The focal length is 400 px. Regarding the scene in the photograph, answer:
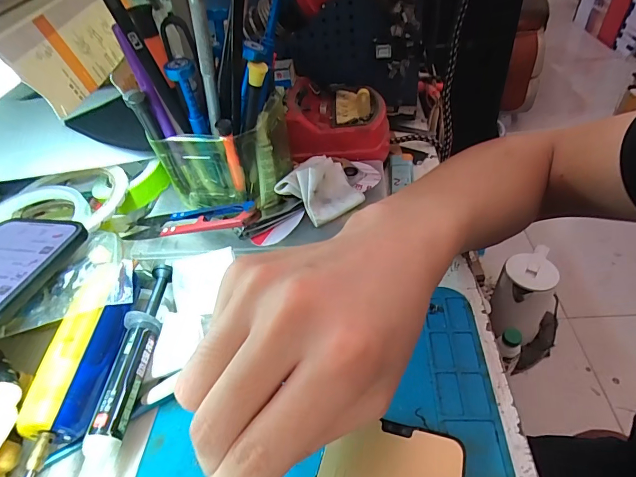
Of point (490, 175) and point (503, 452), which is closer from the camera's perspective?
point (503, 452)

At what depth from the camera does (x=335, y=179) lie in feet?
1.067

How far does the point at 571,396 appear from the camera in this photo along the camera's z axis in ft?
3.294

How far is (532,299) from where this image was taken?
1.073 metres

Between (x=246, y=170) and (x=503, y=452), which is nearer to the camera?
(x=503, y=452)

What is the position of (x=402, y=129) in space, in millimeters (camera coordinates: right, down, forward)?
(96, -124, 448)

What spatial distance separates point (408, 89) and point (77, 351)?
14.77 inches

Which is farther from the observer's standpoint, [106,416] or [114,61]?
[114,61]

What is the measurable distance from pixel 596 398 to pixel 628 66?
2.126 m

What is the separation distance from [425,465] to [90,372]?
0.191 metres

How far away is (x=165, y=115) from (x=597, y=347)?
4.187 feet

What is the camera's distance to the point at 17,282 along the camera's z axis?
0.247 meters

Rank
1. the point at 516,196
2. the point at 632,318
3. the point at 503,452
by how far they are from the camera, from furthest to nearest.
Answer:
the point at 632,318
the point at 516,196
the point at 503,452

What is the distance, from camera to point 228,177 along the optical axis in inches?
11.39

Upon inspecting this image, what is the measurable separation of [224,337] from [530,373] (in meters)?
1.135

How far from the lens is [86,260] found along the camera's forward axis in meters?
0.284

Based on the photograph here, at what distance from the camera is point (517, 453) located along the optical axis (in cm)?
20.5

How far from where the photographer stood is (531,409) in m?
0.985

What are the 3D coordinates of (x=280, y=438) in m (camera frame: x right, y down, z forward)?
(-0.013, 0.067, 0.135)

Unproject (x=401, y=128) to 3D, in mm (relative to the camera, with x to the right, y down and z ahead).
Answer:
(95, -125, 447)

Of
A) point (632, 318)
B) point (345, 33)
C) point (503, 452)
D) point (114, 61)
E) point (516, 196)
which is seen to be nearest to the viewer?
point (503, 452)

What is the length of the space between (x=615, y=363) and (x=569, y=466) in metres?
0.853

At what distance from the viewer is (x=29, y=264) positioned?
259 millimetres
